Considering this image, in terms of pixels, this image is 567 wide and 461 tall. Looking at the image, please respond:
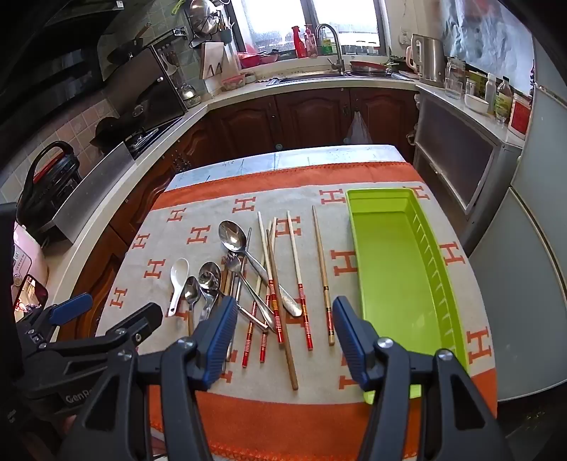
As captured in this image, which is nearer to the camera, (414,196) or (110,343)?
(110,343)

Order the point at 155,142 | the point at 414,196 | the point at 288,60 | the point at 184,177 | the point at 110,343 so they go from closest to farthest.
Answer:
the point at 110,343 → the point at 414,196 → the point at 184,177 → the point at 155,142 → the point at 288,60

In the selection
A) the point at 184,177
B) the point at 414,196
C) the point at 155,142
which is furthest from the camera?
the point at 155,142

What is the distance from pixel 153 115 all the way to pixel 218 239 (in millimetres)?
951

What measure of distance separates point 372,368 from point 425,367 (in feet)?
0.079

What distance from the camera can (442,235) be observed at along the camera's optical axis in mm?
293

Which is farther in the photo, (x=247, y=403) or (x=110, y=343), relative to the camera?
(x=247, y=403)

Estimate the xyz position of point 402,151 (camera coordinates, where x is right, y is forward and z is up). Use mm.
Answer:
(666, 1018, 527)

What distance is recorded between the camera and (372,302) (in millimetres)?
254

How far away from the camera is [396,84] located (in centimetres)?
73.7

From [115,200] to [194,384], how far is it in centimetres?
58.5

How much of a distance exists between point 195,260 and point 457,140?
0.933 metres

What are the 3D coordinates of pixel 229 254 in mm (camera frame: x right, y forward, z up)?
(-88, 337, -16)

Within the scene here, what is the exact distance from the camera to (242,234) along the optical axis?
1.166ft

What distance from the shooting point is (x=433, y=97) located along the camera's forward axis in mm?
591

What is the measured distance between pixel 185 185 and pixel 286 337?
1.634 ft

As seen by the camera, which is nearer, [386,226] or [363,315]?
[363,315]

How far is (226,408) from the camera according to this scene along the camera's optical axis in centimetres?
19.9

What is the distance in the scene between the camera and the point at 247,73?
112.0 cm

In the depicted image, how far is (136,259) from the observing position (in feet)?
1.289

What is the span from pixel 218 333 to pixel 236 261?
22.6cm

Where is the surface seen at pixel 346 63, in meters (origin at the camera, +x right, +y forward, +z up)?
(0.399, 0.986, 1.160)

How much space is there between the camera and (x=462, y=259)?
258 mm
